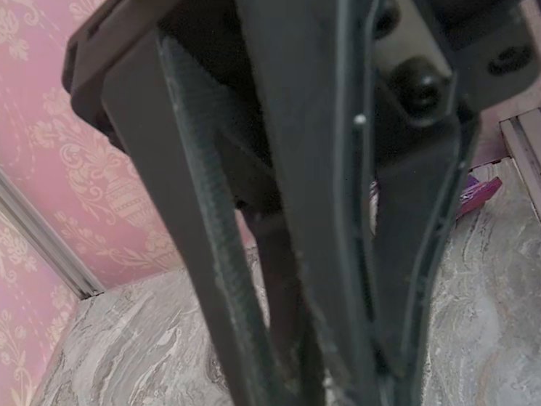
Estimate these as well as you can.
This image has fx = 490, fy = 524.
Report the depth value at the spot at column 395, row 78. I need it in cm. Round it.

Roughly 11 centimeters.

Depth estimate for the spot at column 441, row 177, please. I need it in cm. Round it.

The camera is 11 centimeters from the spot at column 441, row 177.

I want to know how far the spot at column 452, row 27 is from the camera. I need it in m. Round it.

About 0.12 meters.

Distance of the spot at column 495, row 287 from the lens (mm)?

Around 524 millimeters.

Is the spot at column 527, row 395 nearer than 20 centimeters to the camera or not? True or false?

false

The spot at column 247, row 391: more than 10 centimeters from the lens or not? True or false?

false

